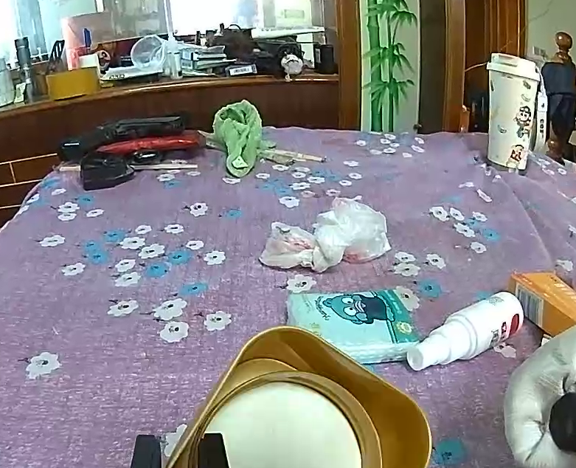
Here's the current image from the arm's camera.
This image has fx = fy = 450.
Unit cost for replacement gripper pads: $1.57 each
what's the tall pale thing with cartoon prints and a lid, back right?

It looks like a lidded tumbler or travel cup.

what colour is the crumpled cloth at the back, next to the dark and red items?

It's light green.

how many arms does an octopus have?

An octopus has eight arms.

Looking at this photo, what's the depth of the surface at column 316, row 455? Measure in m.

0.118

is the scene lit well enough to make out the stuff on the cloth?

Yes, it's bright enough to see the items on the cloth clearly.

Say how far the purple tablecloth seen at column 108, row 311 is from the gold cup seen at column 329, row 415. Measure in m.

0.221

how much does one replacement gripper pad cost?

$1.57 each

